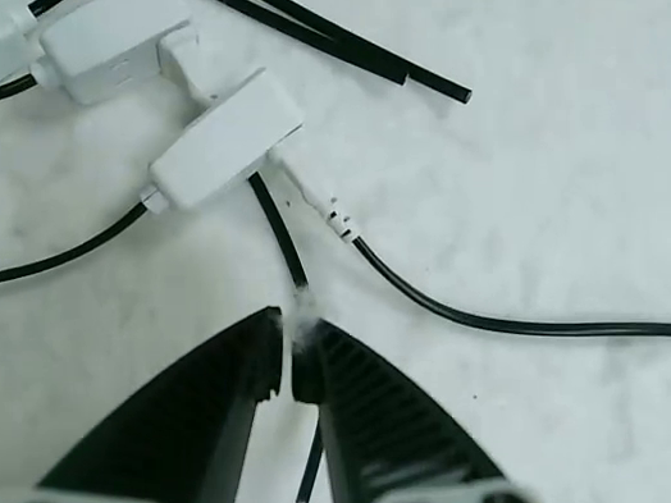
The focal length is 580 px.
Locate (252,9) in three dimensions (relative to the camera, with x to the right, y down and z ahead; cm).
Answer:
(-3.2, -9.4, 22.4)

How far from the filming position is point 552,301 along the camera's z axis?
0.653 ft

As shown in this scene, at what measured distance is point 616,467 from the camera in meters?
0.184

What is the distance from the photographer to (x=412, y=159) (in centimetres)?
21.2

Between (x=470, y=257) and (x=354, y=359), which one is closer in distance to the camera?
(x=354, y=359)

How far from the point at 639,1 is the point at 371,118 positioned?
12.5 centimetres

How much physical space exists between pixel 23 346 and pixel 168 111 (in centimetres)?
9.4

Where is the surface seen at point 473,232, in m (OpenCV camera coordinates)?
(0.048, -0.007, 0.205)

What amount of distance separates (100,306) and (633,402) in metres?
0.176

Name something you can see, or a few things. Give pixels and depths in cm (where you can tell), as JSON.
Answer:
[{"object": "white plug", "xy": [226, 138], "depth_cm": 17.3}, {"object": "thin black cable", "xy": [284, 241]}]

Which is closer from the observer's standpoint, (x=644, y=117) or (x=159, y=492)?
(x=159, y=492)

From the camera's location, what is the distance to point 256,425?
0.180m

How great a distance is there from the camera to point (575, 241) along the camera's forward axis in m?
0.207

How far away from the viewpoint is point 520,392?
18.9cm

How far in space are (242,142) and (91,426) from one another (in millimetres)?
98

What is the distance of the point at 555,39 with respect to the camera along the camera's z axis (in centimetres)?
23.2

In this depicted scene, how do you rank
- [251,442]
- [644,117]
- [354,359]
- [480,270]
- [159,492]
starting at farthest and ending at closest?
[644,117], [480,270], [251,442], [354,359], [159,492]

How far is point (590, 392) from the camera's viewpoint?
19.0 centimetres
